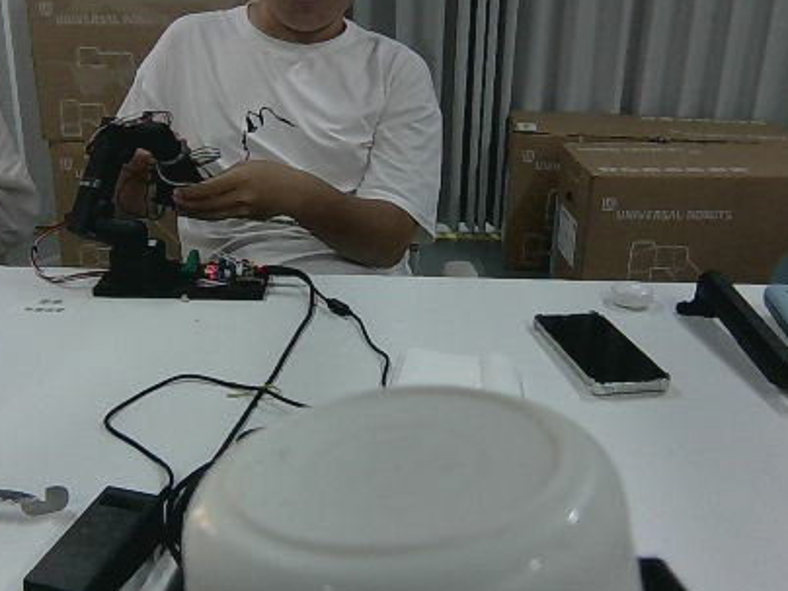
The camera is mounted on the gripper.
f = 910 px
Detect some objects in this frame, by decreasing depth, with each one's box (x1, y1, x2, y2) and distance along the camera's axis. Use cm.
- smartphone: [534, 310, 669, 396], 90.4 cm
- white tissue: [392, 347, 523, 398], 89.0 cm

